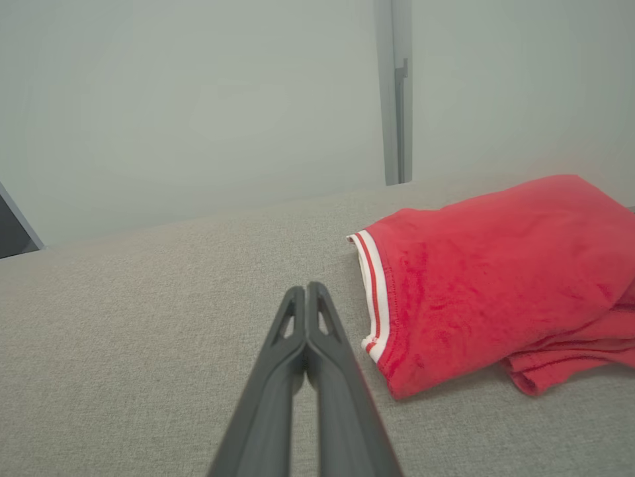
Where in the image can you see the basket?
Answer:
I can't tell, because I don't see any basket.
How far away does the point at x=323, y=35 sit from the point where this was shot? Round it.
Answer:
about 68 centimeters
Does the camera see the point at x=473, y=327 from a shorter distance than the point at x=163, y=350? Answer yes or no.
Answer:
yes
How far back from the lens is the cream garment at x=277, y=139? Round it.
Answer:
I don't see any cream garment in this image.
